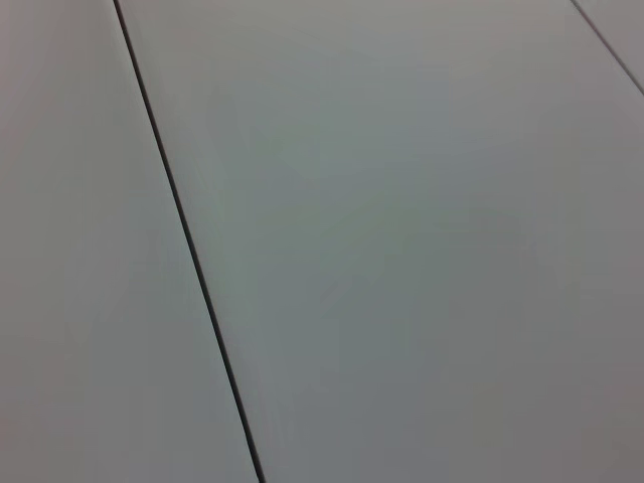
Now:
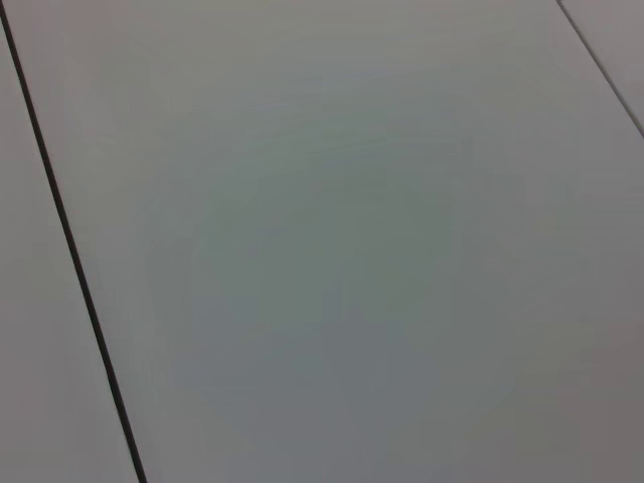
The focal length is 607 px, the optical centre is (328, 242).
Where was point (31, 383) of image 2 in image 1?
[186, 440]
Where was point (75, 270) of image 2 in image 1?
[218, 341]
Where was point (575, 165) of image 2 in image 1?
out of view
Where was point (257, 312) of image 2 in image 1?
[371, 379]
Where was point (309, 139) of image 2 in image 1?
[410, 221]
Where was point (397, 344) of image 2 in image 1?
[501, 411]
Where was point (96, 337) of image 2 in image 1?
[236, 400]
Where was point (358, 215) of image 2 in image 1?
[458, 290]
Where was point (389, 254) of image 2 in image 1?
[489, 325]
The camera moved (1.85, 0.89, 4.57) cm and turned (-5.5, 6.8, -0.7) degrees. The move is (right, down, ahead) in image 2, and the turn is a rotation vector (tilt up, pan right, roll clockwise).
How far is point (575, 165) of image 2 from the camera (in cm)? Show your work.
Same point in image 1: out of view, so can't triangulate
Estimated depth ≈ 41.3 cm
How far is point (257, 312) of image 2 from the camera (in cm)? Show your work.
Same point in image 1: (371, 379)
Lens distortion: small
Corrected for the turn = (371, 379) rotated by (5.5, -6.8, 0.7) degrees = (297, 319)
Parallax in x = 297 - 257 = 40 px
Pixels from centre = 297 - 328 = -31 px
Depth = (focal length * move right - pixels from centre * move ahead) / parallax = (607 * 1.85 - (-31) * 4.57) / 40 = (1122.95 - (-141.67)) / 40 = 1264.62 / 40 = 31.6 cm
